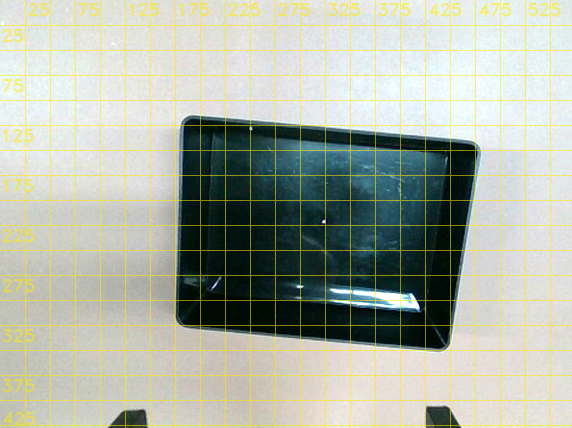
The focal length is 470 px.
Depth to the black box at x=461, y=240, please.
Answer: Around 20.6 inches.
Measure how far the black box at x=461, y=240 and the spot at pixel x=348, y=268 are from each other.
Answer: Around 6.4 inches.
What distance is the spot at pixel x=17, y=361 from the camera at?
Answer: Around 27.7 inches.
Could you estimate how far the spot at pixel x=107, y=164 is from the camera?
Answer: Around 25.5 inches.
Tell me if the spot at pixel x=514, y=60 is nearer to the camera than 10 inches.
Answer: No.
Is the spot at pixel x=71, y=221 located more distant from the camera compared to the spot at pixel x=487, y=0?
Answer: Yes.
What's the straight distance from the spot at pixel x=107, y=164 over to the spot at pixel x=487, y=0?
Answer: Around 20.5 inches.
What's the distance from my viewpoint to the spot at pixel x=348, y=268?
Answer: Around 24.8 inches.
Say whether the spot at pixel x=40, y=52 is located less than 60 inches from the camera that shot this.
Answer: Yes.
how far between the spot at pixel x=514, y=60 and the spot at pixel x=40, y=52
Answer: Around 23.4 inches.
